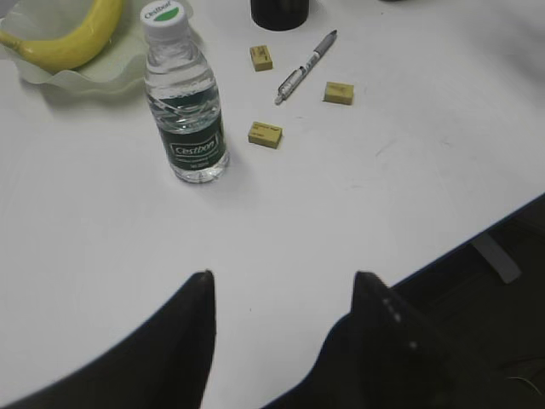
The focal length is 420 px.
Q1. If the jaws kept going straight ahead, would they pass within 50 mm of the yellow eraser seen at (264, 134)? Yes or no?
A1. Yes

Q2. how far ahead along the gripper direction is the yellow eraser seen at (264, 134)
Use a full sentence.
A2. Depth-wise, along the approach, the yellow eraser seen at (264, 134) lies in front of the fingers by 32.8 cm.

